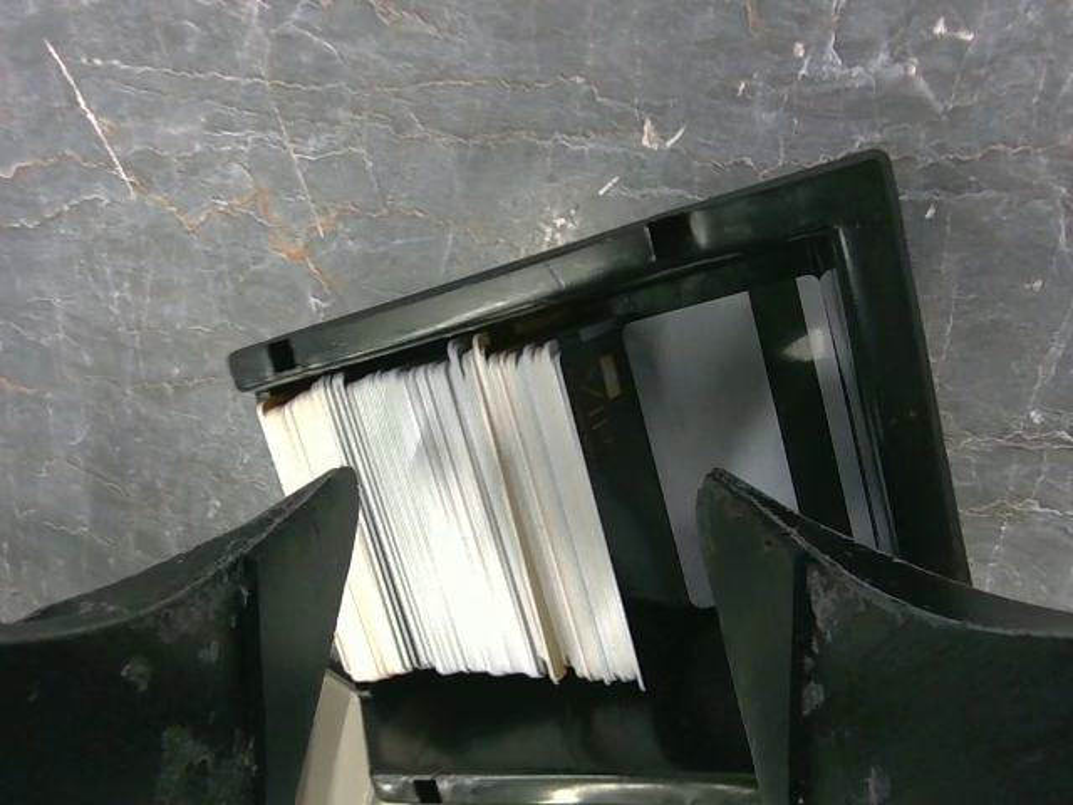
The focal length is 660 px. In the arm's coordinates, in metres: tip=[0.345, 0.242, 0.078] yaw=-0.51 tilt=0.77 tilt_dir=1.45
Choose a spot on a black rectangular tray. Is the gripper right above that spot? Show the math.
Black rectangular tray: at (503, 301)
Spot straight below the gripper: (536, 472)
Offset right in the picture ≈ 0.003 m
Offset up in the picture ≈ 0.040 m
Picture right, in the arm's axes = (cos(yaw), sin(yaw)) = (cos(-0.51), sin(-0.51)) = (0.873, -0.488)
Picture up, in the arm's axes = (-sin(yaw), cos(yaw)) = (0.488, 0.873)
Move = offset right × picture right + offset up × picture up = 0.003 × (0.873, -0.488) + 0.040 × (0.488, 0.873) = (0.022, 0.033) m
New position = tip + move = (0.345, 0.242) + (0.022, 0.033) = (0.367, 0.275) m
Distance to move = √(0.022² + 0.033²) = 0.040 m
Lined up (within 0.02 m)? 0.040 ≥ 0.02, so no
